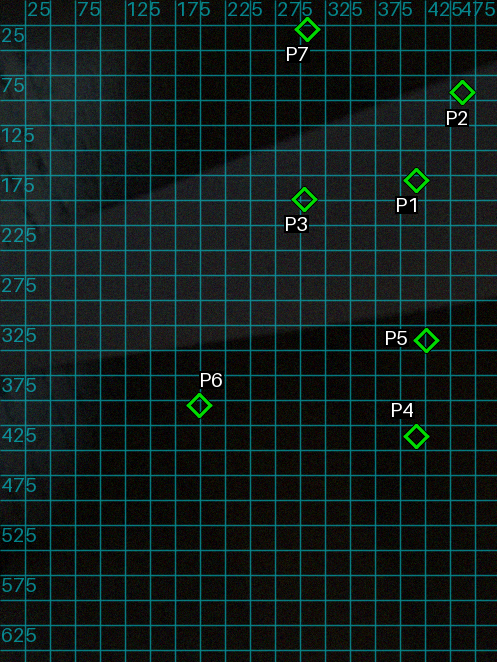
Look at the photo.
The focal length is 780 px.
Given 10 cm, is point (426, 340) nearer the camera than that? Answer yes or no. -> yes
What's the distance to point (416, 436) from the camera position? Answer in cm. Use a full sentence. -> The range from the camera to point (416, 436) is 8.2 cm.
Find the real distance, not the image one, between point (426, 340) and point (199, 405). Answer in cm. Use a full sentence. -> Measured point to point, point (426, 340) and point (199, 405) are 2.6 cm apart.
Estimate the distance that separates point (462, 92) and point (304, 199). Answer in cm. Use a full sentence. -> The distance separating point (462, 92) and point (304, 199) is roughly 1.9 cm.
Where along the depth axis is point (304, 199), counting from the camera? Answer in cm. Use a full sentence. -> Point (304, 199) has a depth from the camera of 8.2 cm.
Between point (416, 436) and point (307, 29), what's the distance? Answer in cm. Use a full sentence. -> Taking depth into account, point (416, 436) and point (307, 29) are 4.5 cm apart.
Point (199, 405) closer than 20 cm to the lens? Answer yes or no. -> yes
